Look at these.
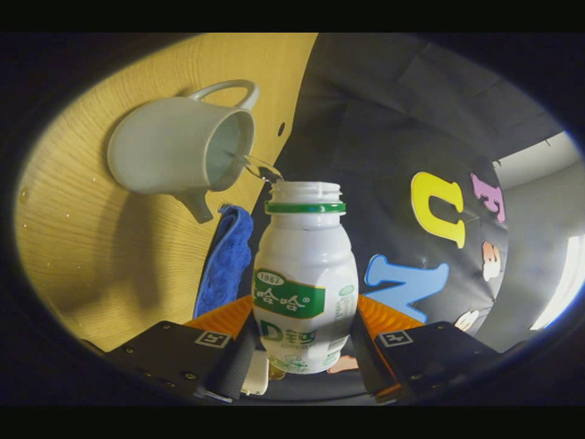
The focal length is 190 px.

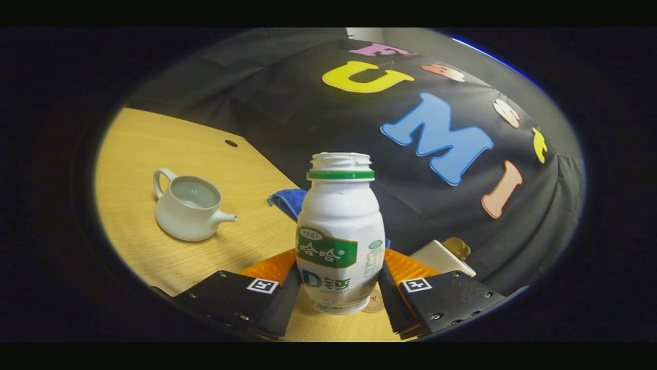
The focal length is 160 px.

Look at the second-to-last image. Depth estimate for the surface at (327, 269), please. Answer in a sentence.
The surface at (327, 269) lies at roughly 3.1 inches from the camera.
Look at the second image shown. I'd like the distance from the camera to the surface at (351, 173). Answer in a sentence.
The depth at the surface at (351, 173) is 3.2 inches.
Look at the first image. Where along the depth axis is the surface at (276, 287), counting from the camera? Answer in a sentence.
The surface at (276, 287) is at a depth of 3.2 inches.
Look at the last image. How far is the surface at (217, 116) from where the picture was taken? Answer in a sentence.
Judging by eye, the surface at (217, 116) is 19.5 inches from the camera.
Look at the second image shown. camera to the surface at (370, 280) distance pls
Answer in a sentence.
The surface at (370, 280) has a depth from the camera of 3.8 inches.
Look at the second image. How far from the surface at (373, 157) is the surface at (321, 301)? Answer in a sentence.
The real-world distance between the surface at (321, 301) and the surface at (373, 157) is approximately 17.9 inches.
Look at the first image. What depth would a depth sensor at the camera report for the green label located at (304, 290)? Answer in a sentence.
The z-distance from the camera to the green label located at (304, 290) is 3.0 inches.
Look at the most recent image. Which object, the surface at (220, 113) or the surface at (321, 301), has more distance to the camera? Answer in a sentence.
Comparing the surface at (220, 113) with the surface at (321, 301), the object at greater depth is the surface at (220, 113).
